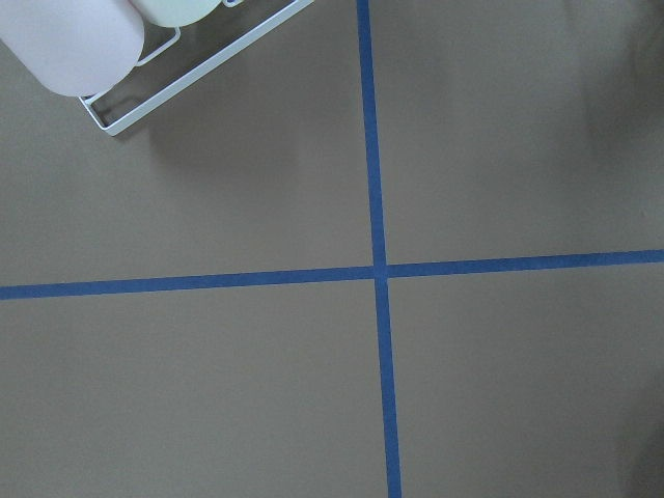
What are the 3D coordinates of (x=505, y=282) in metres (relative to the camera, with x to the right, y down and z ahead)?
(0.132, 0.024, 0.368)

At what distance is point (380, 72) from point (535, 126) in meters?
0.130

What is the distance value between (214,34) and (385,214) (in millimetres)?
200

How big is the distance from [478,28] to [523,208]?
149 millimetres

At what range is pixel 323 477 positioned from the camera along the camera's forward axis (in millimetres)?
357

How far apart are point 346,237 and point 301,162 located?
0.225 feet

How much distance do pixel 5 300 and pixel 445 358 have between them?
1.117ft

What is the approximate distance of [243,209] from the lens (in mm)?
376

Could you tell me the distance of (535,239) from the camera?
37.1 centimetres

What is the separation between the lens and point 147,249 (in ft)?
1.227

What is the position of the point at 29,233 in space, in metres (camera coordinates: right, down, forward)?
(-0.237, -0.014, 0.377)

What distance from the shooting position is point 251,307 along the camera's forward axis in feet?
1.210

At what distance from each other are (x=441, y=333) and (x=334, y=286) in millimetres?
88

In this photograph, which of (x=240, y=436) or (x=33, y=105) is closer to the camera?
(x=240, y=436)

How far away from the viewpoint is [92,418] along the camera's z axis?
1.190 ft

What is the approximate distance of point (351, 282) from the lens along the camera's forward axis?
370 millimetres

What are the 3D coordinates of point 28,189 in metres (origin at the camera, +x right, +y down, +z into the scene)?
(-0.240, -0.049, 0.380)

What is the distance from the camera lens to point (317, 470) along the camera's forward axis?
357 mm

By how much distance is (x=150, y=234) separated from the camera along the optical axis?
37.5 centimetres

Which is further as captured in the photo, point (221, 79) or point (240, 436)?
point (221, 79)

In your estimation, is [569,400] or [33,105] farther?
[33,105]
